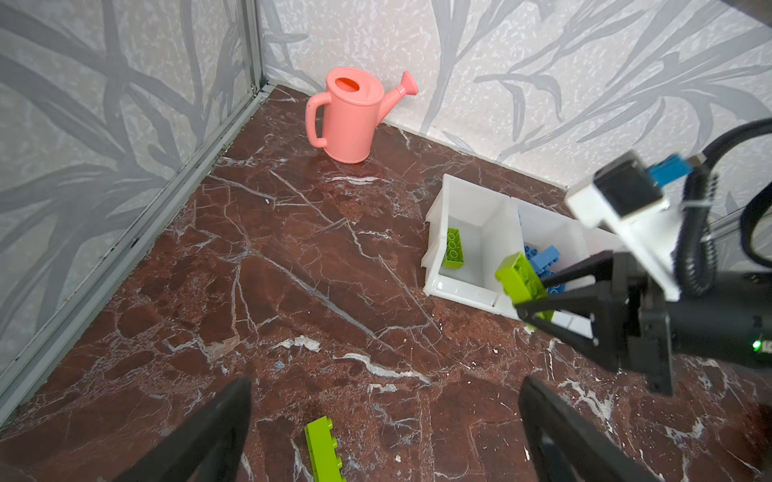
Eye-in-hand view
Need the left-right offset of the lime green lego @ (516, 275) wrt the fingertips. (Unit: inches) 5 inches to the right or so.
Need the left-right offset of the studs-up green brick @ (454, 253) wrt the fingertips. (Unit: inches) 5 inches to the right or so.
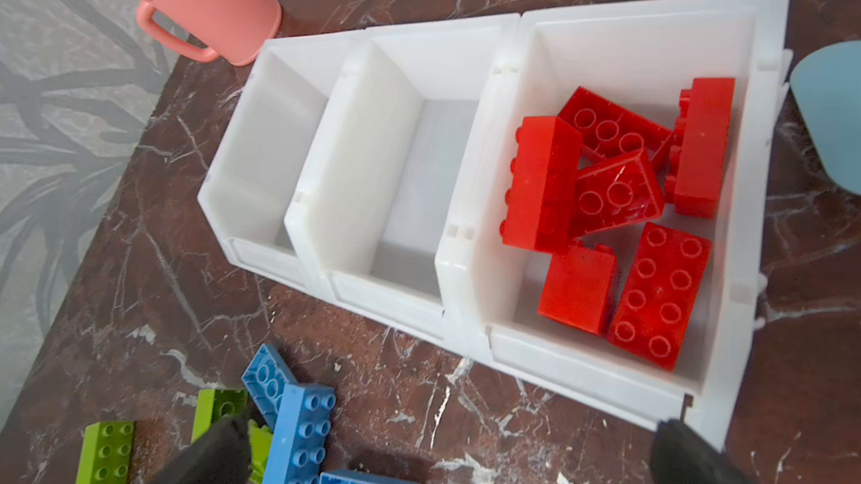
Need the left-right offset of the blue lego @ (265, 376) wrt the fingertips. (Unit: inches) 5 inches to the left or so.
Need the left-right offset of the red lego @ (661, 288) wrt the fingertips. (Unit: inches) 4 inches to the right or so.
